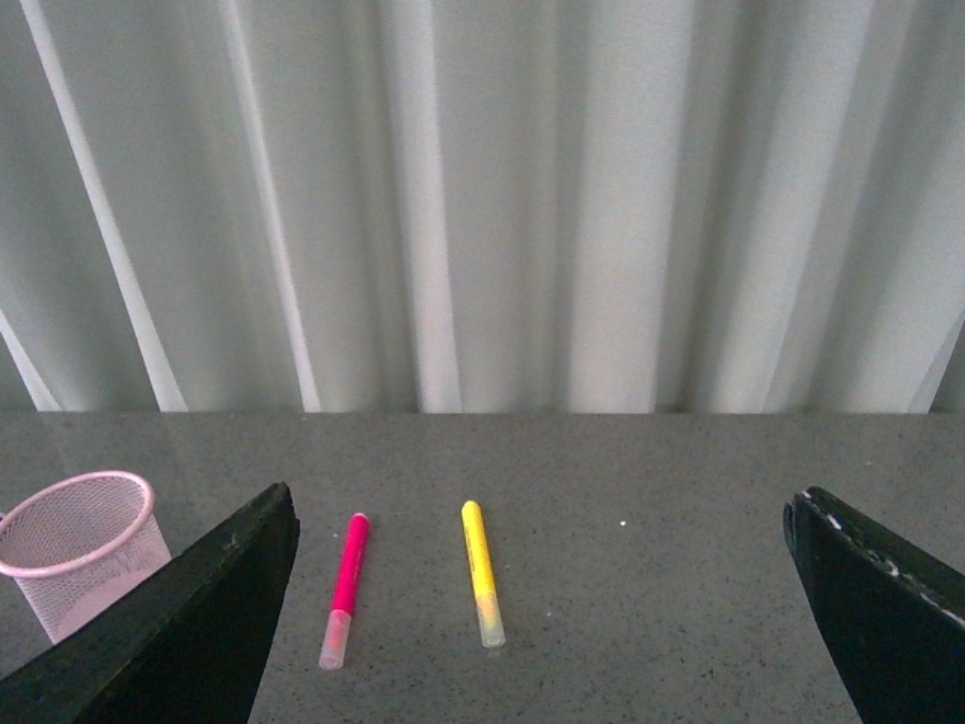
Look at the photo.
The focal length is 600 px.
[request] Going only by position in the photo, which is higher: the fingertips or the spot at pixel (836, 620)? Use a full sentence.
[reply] In the photo, the fingertips appear higher than the spot at pixel (836, 620).
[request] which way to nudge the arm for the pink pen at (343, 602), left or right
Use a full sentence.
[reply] Measured against the claw, the pink pen at (343, 602) lies left.
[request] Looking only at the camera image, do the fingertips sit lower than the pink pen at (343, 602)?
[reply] No.
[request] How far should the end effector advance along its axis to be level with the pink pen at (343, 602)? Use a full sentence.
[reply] Along the tool axis, the pink pen at (343, 602) sits beyond the tool tip by 0.206 meters.
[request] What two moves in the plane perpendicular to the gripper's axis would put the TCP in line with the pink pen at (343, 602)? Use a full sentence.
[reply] In the end effector's frame, pointing the fingers straight at the pink pen at (343, 602) calls for a shift of 0.108 meters left and 0.283 meters down.
